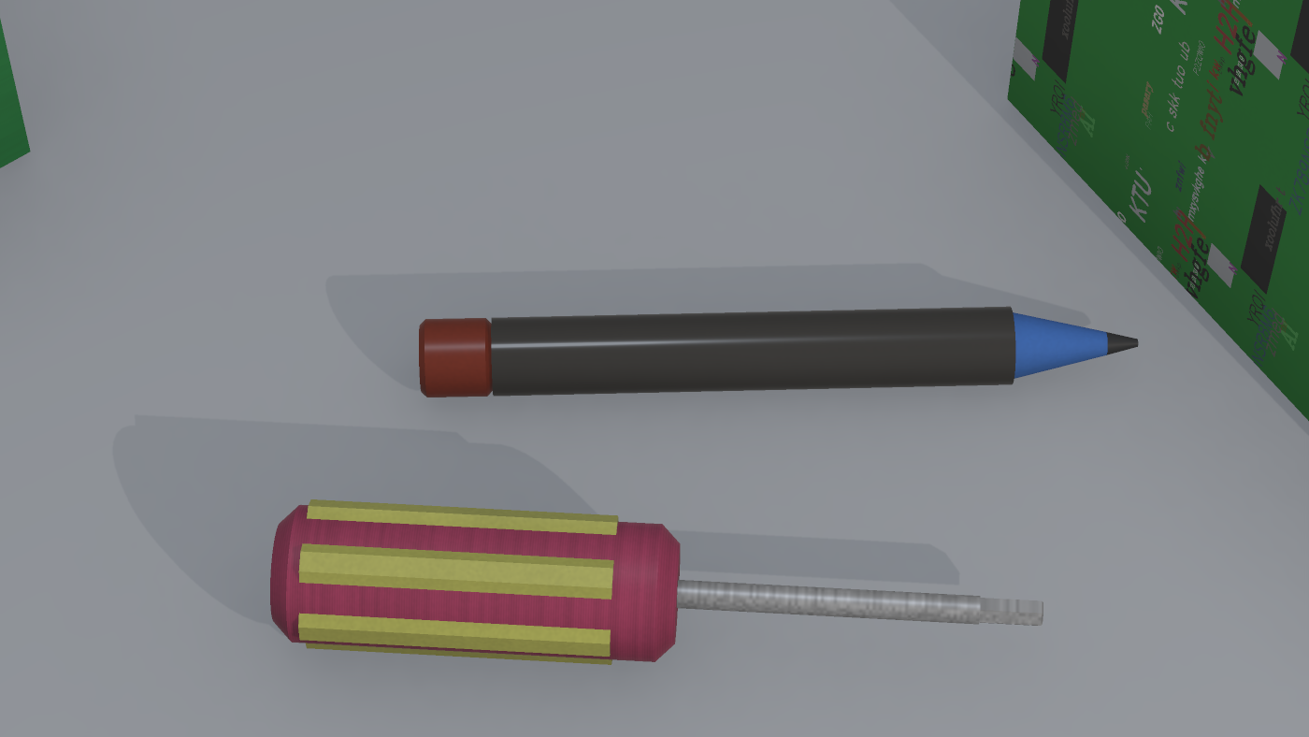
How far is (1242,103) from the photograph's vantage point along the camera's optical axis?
0.56 m

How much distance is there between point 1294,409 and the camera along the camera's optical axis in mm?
592

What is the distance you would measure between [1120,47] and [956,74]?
0.05m

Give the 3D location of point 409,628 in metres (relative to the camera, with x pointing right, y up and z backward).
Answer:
(-0.038, -0.041, -0.548)

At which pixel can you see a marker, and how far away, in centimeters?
(747, 351), 58.4 centimeters

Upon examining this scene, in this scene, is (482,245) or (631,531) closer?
(631,531)

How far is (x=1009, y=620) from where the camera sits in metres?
0.55

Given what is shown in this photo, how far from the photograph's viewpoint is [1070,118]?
61.2 cm

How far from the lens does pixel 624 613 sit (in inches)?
21.50

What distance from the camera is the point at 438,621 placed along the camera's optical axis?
54.8 centimetres

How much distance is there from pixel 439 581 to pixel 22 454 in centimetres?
8.5

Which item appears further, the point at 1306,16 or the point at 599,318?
the point at 599,318

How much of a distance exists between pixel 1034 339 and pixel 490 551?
0.338ft

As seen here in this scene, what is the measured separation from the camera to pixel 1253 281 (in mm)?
583

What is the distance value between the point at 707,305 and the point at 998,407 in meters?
0.05

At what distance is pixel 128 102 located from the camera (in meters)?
0.63

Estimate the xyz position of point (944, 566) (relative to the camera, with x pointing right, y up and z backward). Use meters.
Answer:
(0.048, -0.032, -0.574)
